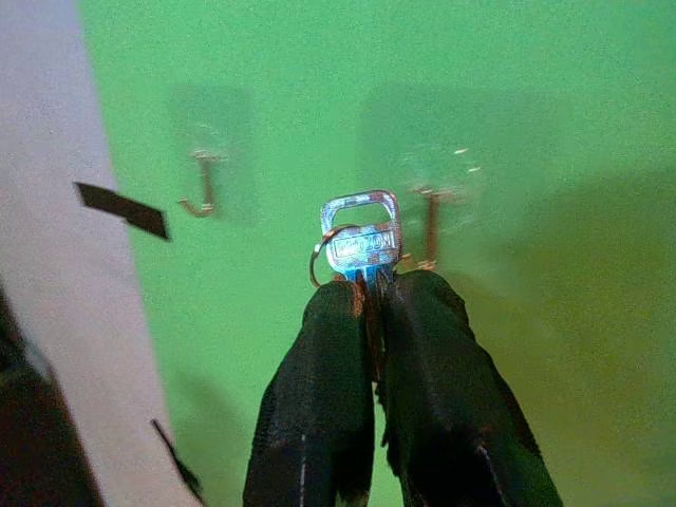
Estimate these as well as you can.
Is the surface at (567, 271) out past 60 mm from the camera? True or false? true
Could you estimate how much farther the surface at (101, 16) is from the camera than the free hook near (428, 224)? 71 mm
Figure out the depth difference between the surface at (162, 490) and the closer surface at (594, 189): 306 mm
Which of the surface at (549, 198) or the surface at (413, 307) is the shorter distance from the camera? the surface at (413, 307)
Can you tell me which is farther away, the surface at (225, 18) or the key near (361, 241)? the surface at (225, 18)
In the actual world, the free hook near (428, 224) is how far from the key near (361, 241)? 29 mm
